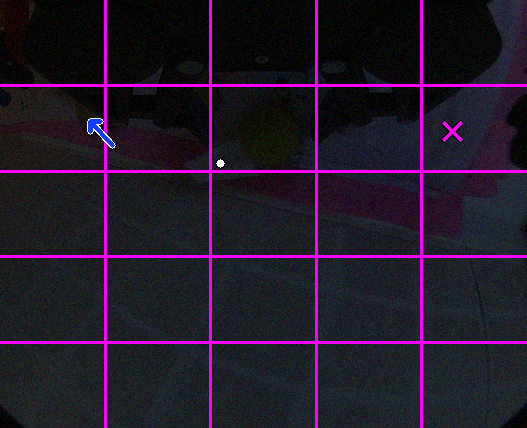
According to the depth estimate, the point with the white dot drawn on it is 21.2 cm from the camera.
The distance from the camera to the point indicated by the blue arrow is 23.1 cm.
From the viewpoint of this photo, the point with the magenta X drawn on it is 13.0 cm away.
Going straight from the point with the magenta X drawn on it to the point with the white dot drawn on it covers 19.0 cm.
